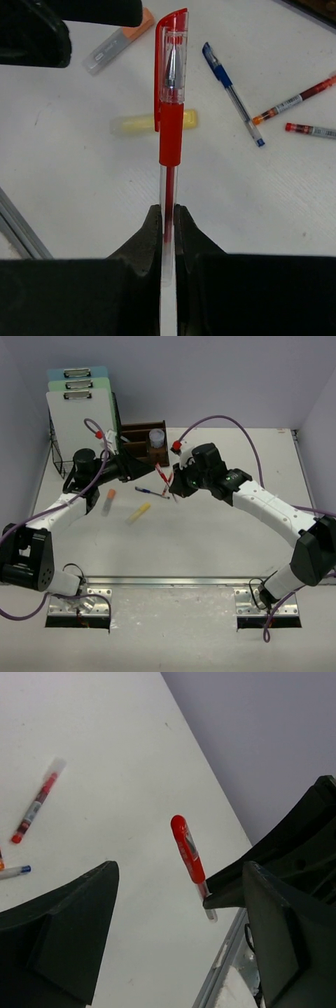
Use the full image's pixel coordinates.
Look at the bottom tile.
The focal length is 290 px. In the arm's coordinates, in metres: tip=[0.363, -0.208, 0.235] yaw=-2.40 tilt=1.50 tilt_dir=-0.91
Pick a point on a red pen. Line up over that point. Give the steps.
Red pen: at (191, 851)
Spot straight below the gripper: (0, 938)
Offset right in the image: about 0.018 m
Offset up in the image: about 0.019 m
Image right, in the arm's axes = (cos(yaw), sin(yaw)) = (cos(-2.40), sin(-2.40)) = (-0.737, -0.675)
Image up, in the arm's axes = (-sin(yaw), cos(yaw)) = (0.675, -0.737)
Move = offset right * image right + offset up * image up = 0.018 * (-0.737, -0.675) + 0.019 * (0.675, -0.737) = (0.000, -0.026) m
New position = tip + move = (0.363, -0.208) + (0.000, -0.026) = (0.363, -0.234) m
Length of the move = sqrt(0.000^2 + (-0.026)^2) = 0.026 m
Lined up before moving (within 0.02 m)? 0.026 >= 0.02, so no
